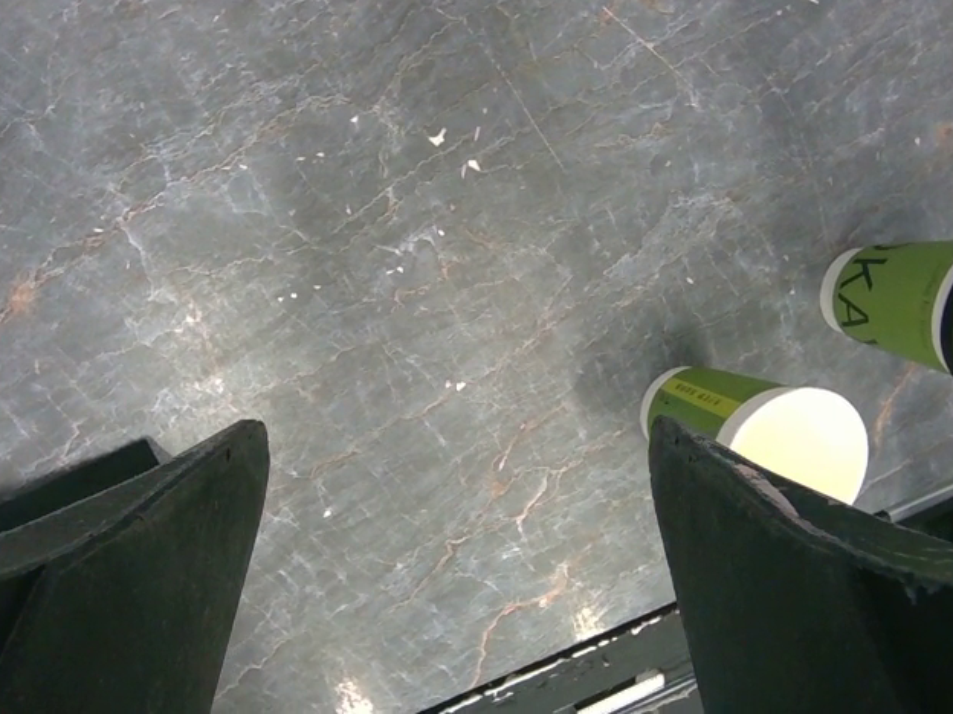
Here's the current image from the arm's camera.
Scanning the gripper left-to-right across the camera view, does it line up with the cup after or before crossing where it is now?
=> after
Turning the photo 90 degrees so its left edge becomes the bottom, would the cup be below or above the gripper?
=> above
